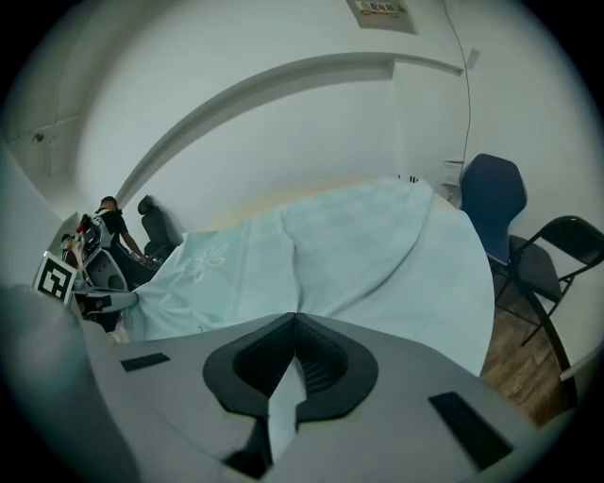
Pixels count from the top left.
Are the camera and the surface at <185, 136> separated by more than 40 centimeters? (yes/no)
yes
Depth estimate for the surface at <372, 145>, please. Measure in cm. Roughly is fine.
It's roughly 87 centimeters from the lens.
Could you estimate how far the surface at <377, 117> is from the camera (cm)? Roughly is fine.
74 centimeters or so.
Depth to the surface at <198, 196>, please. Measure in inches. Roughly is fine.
It's 45 inches away.
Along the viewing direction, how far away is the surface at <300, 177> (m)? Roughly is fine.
About 1.04 meters from the camera.
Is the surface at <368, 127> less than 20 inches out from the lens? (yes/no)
no
